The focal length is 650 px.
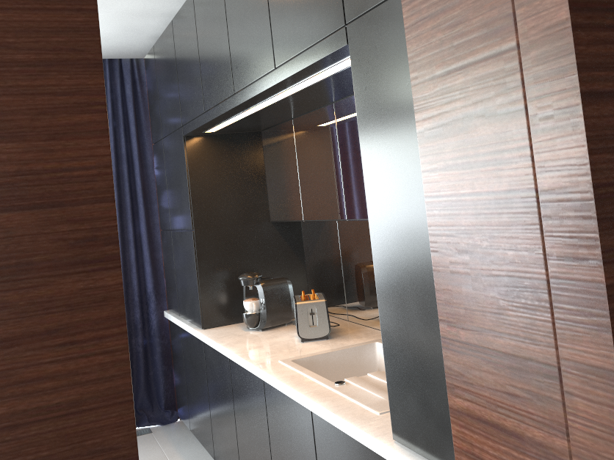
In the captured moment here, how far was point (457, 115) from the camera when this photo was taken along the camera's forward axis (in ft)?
3.86

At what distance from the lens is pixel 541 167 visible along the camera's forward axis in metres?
1.01

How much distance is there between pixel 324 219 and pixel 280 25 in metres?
1.20

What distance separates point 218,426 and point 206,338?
48 centimetres

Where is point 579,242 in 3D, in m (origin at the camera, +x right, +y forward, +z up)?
(0.40, 0.96, -0.02)

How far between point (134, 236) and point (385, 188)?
124 inches

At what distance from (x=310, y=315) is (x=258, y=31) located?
1394 millimetres

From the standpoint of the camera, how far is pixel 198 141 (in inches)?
146

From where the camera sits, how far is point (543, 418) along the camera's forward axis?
1.09 m

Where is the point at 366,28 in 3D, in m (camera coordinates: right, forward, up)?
(0.16, 1.69, 0.54)

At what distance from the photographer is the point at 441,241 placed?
1279 millimetres

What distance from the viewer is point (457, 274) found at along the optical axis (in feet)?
4.08

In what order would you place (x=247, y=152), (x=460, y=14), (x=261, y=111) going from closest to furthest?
(x=460, y=14) < (x=261, y=111) < (x=247, y=152)

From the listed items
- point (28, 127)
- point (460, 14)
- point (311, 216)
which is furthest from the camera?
point (311, 216)

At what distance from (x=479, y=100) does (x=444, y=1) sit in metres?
0.20

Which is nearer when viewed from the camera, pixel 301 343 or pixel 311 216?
pixel 301 343

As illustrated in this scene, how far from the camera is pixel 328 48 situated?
1.90m

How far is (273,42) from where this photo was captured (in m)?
2.29

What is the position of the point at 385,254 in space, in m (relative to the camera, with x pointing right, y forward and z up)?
(0.21, 1.76, -0.06)

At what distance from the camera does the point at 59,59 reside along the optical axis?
0.64 m

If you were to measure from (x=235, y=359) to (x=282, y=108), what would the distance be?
1185 mm

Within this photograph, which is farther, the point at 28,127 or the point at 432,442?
the point at 432,442

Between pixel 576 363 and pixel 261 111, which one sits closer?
pixel 576 363
